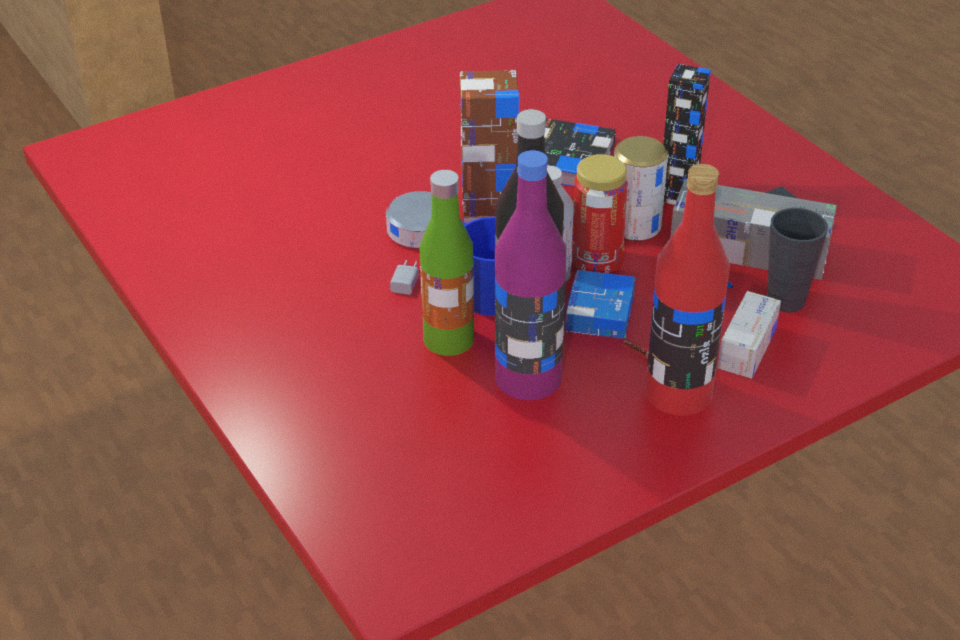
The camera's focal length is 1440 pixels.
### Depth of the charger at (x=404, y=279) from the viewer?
1.76 m

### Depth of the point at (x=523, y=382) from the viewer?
1.61 m

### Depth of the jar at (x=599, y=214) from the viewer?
1.72 m

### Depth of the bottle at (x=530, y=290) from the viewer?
1.52 m

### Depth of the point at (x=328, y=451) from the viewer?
1.56 m

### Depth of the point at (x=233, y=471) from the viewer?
2.59 m

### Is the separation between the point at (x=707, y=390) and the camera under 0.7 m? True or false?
false

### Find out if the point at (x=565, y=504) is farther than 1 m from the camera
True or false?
true

